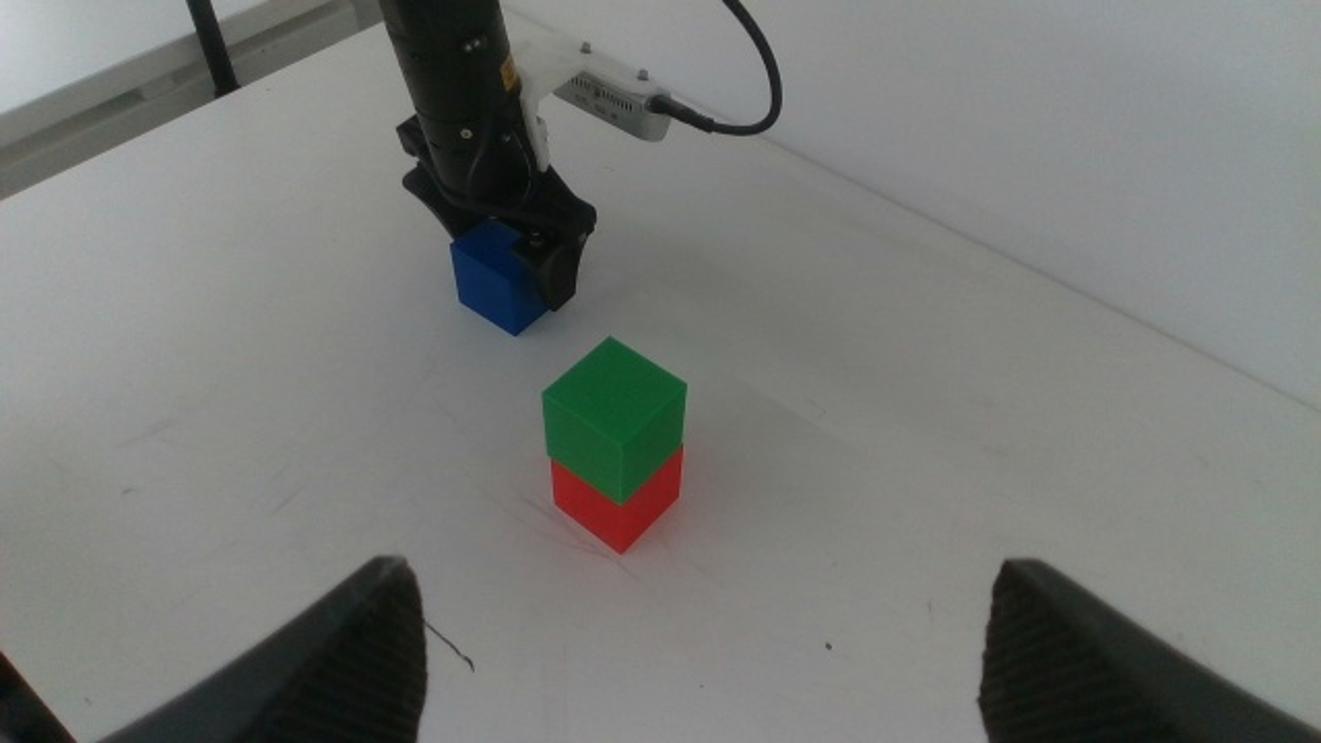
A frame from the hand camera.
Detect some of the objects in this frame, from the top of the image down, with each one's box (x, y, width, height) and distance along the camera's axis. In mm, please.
green cube: [543, 336, 144, 168]; 439 mm
red cube: [551, 446, 132, 107]; 489 mm

